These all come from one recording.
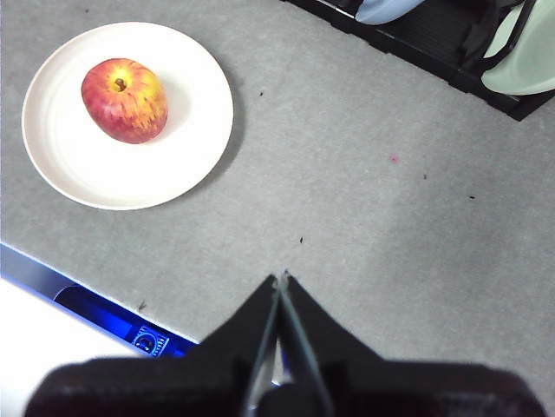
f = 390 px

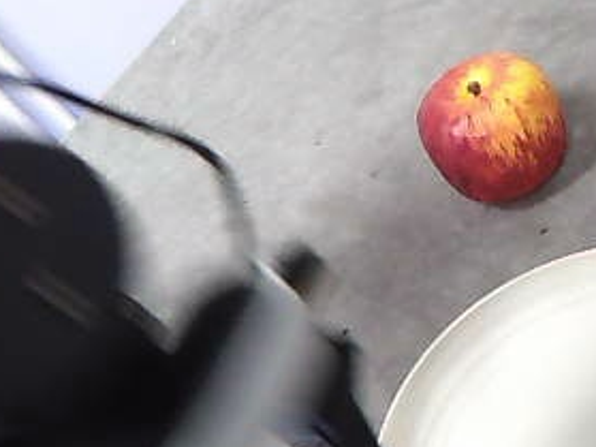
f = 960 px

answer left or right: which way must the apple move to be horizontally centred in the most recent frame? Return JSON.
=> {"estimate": "left"}
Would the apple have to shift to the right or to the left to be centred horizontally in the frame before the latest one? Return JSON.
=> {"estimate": "right"}
